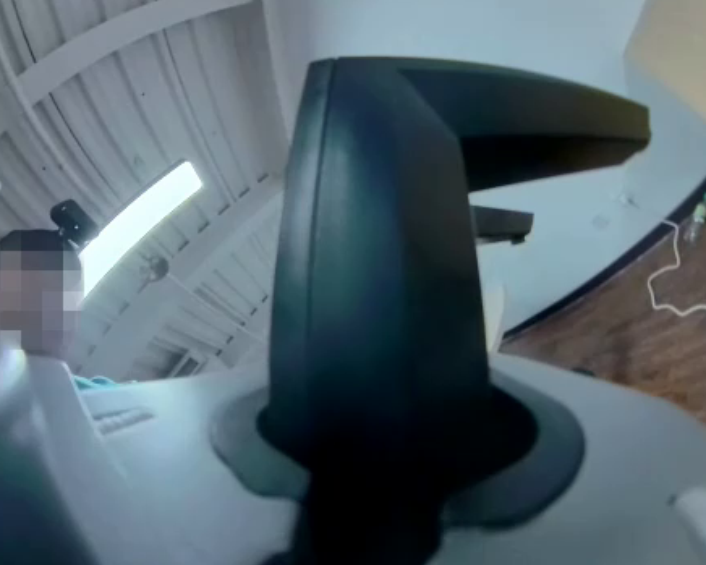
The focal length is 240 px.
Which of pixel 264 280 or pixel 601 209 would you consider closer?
pixel 601 209

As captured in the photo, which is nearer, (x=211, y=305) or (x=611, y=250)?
(x=611, y=250)

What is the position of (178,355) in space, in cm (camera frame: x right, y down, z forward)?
(-193.5, 86.0, 253.2)

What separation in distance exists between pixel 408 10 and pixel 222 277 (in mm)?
2715

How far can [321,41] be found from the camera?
0.978 m

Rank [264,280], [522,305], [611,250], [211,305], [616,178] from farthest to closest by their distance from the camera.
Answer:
[264,280] → [211,305] → [522,305] → [611,250] → [616,178]

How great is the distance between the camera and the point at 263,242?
9.095ft

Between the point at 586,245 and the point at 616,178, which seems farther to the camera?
the point at 586,245

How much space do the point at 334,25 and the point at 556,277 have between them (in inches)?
81.30

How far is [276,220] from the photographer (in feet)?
8.987

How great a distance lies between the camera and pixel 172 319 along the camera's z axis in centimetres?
222.4

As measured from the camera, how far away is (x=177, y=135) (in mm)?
1320

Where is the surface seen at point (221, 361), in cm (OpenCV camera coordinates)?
(-160.0, 99.0, 288.8)

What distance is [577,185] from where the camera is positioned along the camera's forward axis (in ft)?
2.635

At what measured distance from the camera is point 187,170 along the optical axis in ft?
3.477

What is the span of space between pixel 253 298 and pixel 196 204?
1.635m

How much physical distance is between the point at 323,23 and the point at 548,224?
1.695 m

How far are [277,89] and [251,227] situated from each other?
115.0 centimetres

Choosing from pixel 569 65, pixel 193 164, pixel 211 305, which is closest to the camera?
pixel 569 65

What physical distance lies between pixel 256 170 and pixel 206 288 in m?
1.291

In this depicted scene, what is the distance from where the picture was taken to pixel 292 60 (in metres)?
1.193

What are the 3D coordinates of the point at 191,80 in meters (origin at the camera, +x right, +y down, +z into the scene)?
(-1.106, -1.219, 1.131)

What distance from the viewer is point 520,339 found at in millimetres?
1980
